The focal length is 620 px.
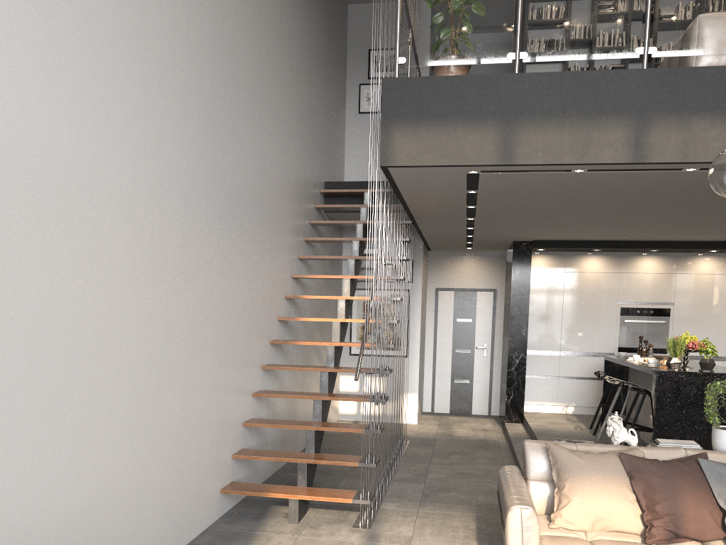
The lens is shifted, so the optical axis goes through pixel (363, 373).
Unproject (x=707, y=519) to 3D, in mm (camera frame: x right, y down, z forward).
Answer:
(1926, 815, 3465)

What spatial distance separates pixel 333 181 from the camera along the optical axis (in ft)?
27.3

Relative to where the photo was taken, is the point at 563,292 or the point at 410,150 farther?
the point at 563,292

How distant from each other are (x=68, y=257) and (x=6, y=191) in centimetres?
45

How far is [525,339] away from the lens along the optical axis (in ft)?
28.3

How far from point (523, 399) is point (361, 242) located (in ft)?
11.1

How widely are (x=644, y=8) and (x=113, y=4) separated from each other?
7.22 m

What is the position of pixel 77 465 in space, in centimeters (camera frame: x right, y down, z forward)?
(-138, 44, 300)

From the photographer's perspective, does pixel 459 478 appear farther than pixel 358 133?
No

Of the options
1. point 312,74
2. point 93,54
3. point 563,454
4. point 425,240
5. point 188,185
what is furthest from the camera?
point 425,240

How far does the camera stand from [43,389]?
2738 mm

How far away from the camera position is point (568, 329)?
29.0 feet

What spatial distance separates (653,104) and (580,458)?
2378 mm

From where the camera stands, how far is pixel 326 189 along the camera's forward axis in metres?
7.58

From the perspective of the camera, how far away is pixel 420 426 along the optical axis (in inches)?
355

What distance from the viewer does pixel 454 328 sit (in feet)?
33.2

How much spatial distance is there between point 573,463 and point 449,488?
2198 mm

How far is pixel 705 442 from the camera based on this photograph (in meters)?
5.70

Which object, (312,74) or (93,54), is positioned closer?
(93,54)

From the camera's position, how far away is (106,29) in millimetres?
3096

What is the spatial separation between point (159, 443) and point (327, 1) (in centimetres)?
633

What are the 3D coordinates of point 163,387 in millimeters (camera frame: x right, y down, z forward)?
(-1233, 83, 3833)

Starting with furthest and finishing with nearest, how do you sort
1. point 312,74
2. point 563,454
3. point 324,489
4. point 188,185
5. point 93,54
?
point 312,74
point 324,489
point 188,185
point 563,454
point 93,54
